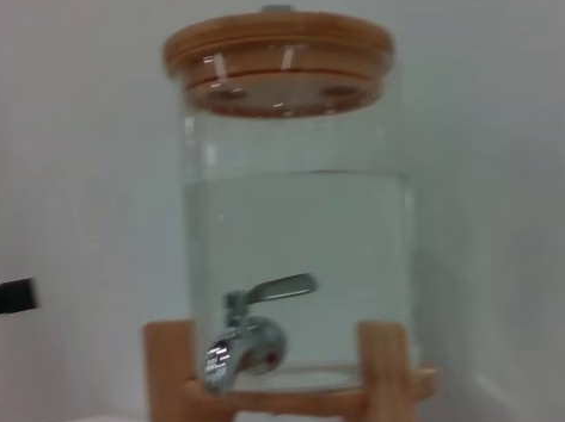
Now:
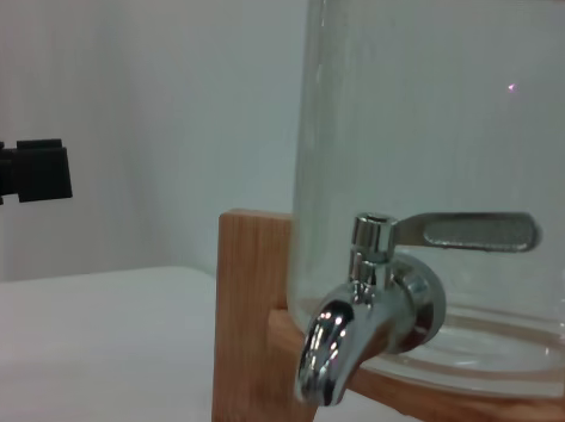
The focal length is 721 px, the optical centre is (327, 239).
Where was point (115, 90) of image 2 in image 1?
[30, 279]
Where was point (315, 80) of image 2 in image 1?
[194, 229]
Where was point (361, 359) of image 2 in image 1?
[239, 367]
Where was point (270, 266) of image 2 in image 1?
[181, 353]
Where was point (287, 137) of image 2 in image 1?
[183, 289]
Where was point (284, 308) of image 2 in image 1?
[193, 378]
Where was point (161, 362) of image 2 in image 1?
out of view
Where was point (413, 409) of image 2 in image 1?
[278, 409]
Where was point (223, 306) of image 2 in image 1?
[152, 387]
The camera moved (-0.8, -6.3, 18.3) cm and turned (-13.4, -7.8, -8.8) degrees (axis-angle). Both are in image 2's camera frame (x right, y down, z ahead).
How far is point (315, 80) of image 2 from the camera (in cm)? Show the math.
Match in image 1: (194, 229)
Lens distortion: small
Corrected for the turn = (194, 229) rotated by (13.4, 7.8, 8.8) degrees = (307, 45)
Disparity in y = 45 - 80 = -35 px
Pixels from centre = 45 - 239 = -194 px
Depth = (focal length * move down - pixels from centre * move ahead) / disparity = (721 * (-6.3) - (-194) * 18.3) / (-35) = (-4542.3 - (-3550.2)) / (-35) = -992.1 / (-35) = 28.3 cm
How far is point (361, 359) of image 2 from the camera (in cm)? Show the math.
Match in image 1: (239, 367)
Lens distortion: small
Corrected for the turn = (239, 367) rotated by (13.4, 7.8, 8.8) degrees = (333, 190)
Disparity in y = 190 - 359 = -169 px
Pixels from centre = 190 - 239 = -49 px
Depth = (focal length * move down - pixels from centre * move ahead) / disparity = (721 * (-6.3) - (-49) * 18.3) / (-169) = (-4542.3 - (-896.7)) / (-169) = -3645.6 / (-169) = 21.6 cm
